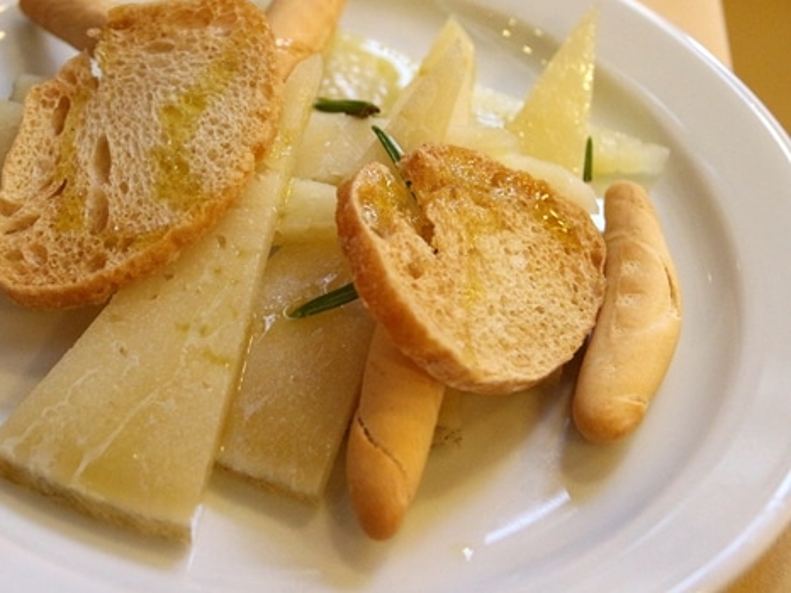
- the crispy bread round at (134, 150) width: 0.045 m
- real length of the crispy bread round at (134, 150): 0.078 m
